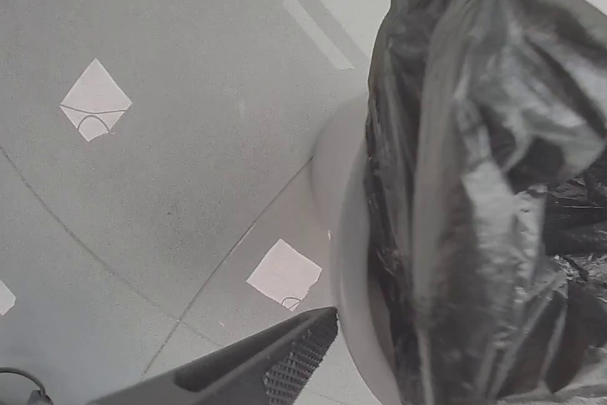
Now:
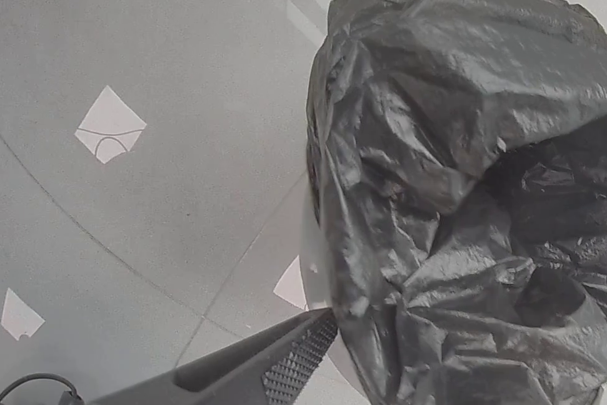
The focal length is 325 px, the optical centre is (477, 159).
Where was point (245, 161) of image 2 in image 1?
[231, 159]
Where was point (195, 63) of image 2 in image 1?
[185, 51]
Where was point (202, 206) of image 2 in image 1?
[183, 204]
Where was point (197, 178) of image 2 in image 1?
[179, 174]
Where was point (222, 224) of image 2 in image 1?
[202, 224]
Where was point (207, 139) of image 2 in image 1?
[192, 133]
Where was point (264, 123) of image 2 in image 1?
[253, 120]
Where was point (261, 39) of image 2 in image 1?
[257, 31]
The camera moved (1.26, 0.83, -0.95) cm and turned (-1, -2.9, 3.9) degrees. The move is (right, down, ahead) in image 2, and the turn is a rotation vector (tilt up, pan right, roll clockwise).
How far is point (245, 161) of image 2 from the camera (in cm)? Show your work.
Match in image 1: (231, 159)
Lens distortion: too large to triangulate
Depth ≈ 26.7 cm
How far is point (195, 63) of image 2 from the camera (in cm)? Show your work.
Match in image 1: (185, 51)
Lens distortion: too large to triangulate
Depth ≈ 23.3 cm
